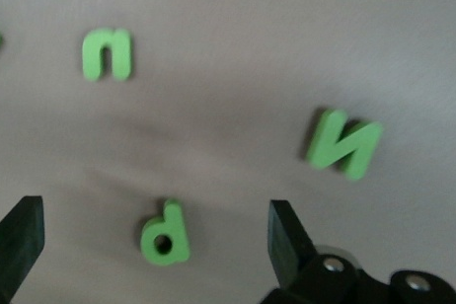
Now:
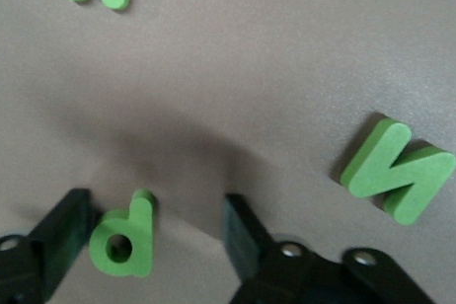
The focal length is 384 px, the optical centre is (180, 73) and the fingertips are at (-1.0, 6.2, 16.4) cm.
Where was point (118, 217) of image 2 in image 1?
[158, 222]
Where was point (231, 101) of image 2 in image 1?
[217, 122]
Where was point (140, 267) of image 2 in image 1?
[181, 255]
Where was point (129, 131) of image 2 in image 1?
[152, 160]
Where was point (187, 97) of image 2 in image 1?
[186, 127]
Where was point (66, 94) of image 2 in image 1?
[101, 145]
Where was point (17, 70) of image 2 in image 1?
[61, 136]
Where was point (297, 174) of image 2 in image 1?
[275, 162]
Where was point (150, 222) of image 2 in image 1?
[181, 221]
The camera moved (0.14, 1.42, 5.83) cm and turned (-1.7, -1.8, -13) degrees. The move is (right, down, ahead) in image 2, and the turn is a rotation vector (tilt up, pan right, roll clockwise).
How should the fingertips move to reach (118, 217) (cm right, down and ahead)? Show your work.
In image 1: (158, 222)
Lens distortion: small
Corrected for the turn = (158, 222) rotated by (1.7, 1.8, 13) degrees = (139, 202)
Shift in x = 139 - 118 = 21 px
Pixels from centre = 139 - 180 = -41 px
Depth = (focal length * move right - pixels from centre * move ahead) / shift = (384 * 0.14 - (-41) * 5.83) / 21 = (53.76 - (-239.03)) / 21 = 292.79 / 21 = 13.9 cm
Right of the camera = (x - centre x) * depth / focal length = (118 - 180) * 13.9 / 384 = -2.2 cm
Down from the camera = (y - centre y) * depth / focal length = (217 - 73) * 13.9 / 384 = 5.2 cm
Offset = (right, down, depth) - fingertips = (-2.2, 5.2, 13.9) - (-1.0, 6.2, 16.4) = (-1.2, -1.0, -2.5) cm
Would closing now pinch that exact spot? maybe
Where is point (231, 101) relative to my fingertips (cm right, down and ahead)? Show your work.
In image 1: (217, 122)
Lens distortion: small
Corrected for the turn = (217, 122) rotated by (1.7, 1.8, 13) degrees = (218, 119)
Shift in y = 119 - 101 = 18 px
Pixels from centre = 119 - 73 = 46 px
Depth = (focal length * move down - pixels from centre * move ahead) / shift = (384 * 1.42 - 46 * 5.83) / 18 = (545.28 - 268.18) / 18 = 277.1 / 18 = 15.4 cm
Right of the camera = (x - centre x) * depth / focal length = (231 - 180) * 15.4 / 384 = 2.0 cm
Down from the camera = (y - centre y) * depth / focal length = (101 - 73) * 15.4 / 384 = 1.1 cm
Offset = (right, down, depth) - fingertips = (2.0, 1.1, 15.4) - (-1.0, 6.2, 16.4) = (3.0, -5.1, -1.0) cm
Would closing now pinch that exact spot? no
